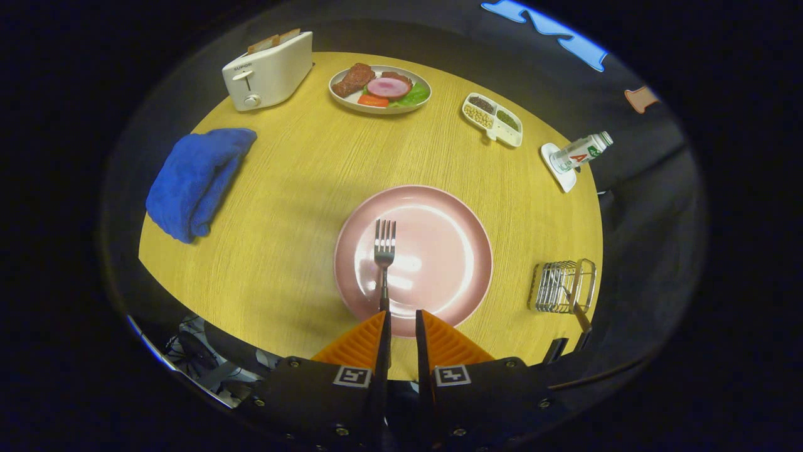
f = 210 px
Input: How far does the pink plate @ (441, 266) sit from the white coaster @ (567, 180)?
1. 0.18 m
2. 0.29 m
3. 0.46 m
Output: 3
